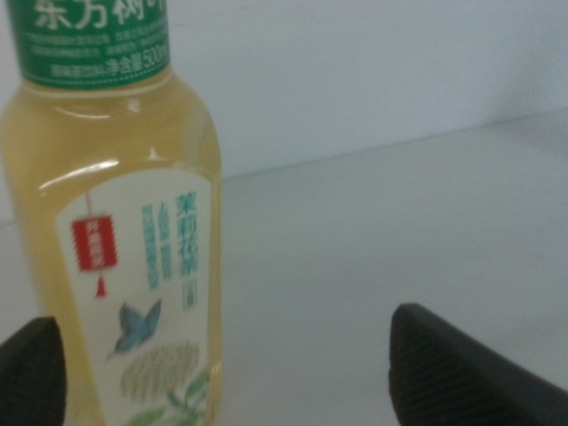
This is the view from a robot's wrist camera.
| tool tip to the tea bottle located at (118, 236) along axis | 2 in |
| the tea bottle located at (118, 236) L/R | left |
